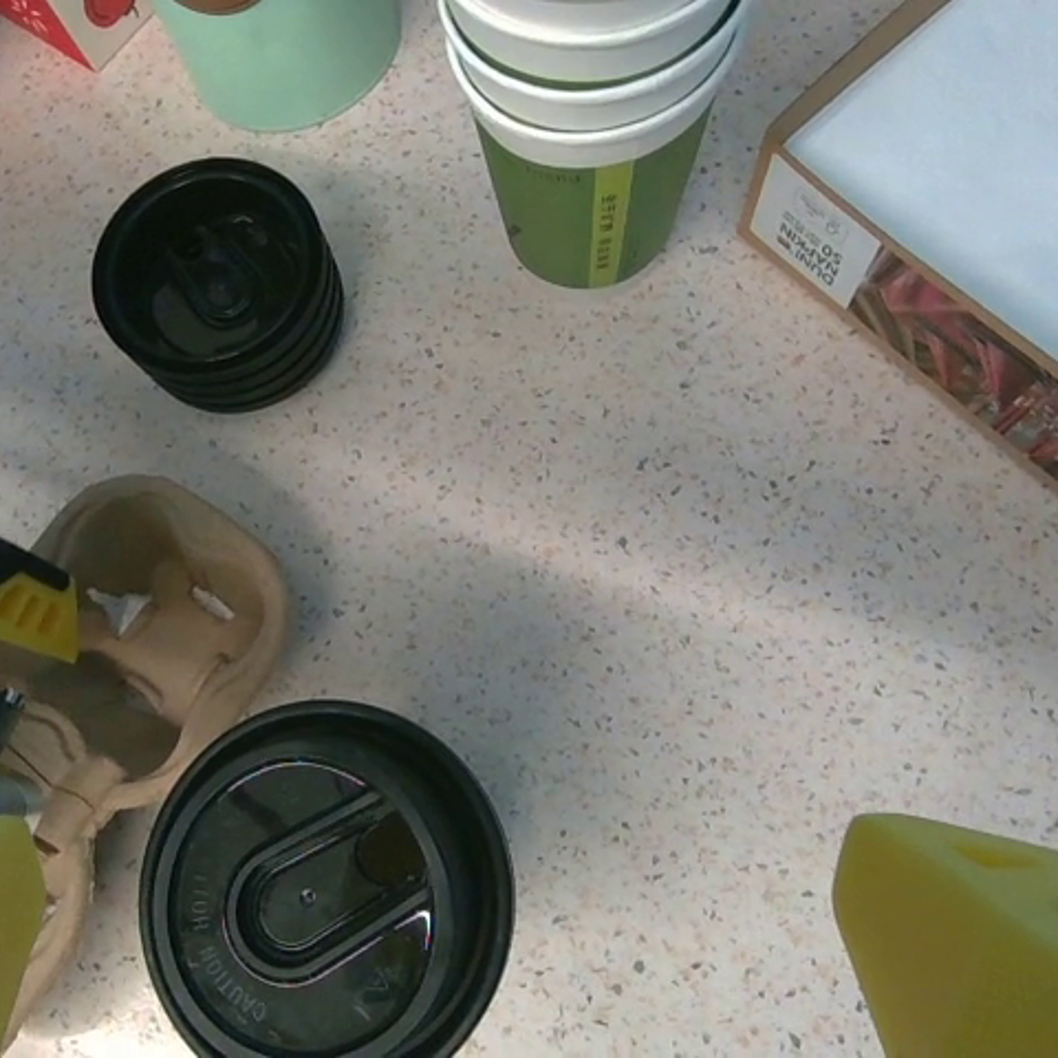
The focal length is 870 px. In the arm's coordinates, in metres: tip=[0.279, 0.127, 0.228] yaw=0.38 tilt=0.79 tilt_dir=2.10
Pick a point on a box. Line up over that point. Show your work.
Box: at (970, 199)
Where the gripper would land: (510, 839)
Error right in the picture ≈ 0.171 m
Error up in the picture ≈ 0.216 m
Picture right, in the arm's axes = (cos(yaw), sin(yaw)) = (cos(0.38), sin(0.38)) = (0.929, 0.371)
Picture up, in the arm's axes = (-sin(yaw), cos(yaw)) = (-0.371, 0.929)
Move = error right × picture right + error up × picture up = 0.171 × (0.929, 0.371) + 0.216 × (-0.371, 0.929) = (0.079, 0.264) m
Goal = tip + move = (0.279, 0.127) + (0.079, 0.264) = (0.358, 0.391) m
Length of the move = √(0.079² + 0.264²) = 0.276 m
Lined up already (within 0.02 m)? 0.276 ≥ 0.02, so no
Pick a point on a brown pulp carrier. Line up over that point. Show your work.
Brown pulp carrier: at (166, 640)
Where the gripper would land: (510, 839)
Error right in the picture ≈ -0.139 m
Error up in the picture ≈ 0.074 m
Picture right, in the arm's axes = (cos(yaw), sin(yaw)) = (cos(0.38), sin(0.38)) = (0.929, 0.371)
Picture up, in the arm's axes = (-sin(yaw), cos(yaw)) = (-0.371, 0.929)
Move = error right × picture right + error up × picture up = -0.139 × (0.929, 0.371) + 0.074 × (-0.371, 0.929) = (-0.157, 0.017) m
Goal = tip + move = (0.279, 0.127) + (-0.157, 0.017) = (0.122, 0.144) m
Length of the move = √((-0.157)² + 0.017²) = 0.158 m
Lined up already (within 0.02 m)? 0.158 ≥ 0.02, so no
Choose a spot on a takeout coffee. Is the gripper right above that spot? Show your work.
Takeout coffee: at (327, 882)
Where the gripper would land: (510, 839)
Error right in the picture ≈ -0.040 m
Error up in the picture ≈ -0.008 m
Picture right, in the arm's axes = (cos(yaw), sin(yaw)) = (cos(0.38), sin(0.38)) = (0.929, 0.371)
Picture up, in the arm's axes = (-sin(yaw), cos(yaw)) = (-0.371, 0.929)
Move = error right × picture right + error up × picture up = -0.040 × (0.929, 0.371) + (-0.008) × (-0.371, 0.929) = (-0.034, -0.022) m
Goal = tip + move = (0.279, 0.127) + (-0.034, -0.022) = (0.245, 0.105) m
Length of the move = √((-0.034)² + (-0.022)²) = 0.040 m
Lined up (within 0.02 m)? 0.040 ≥ 0.02, so no
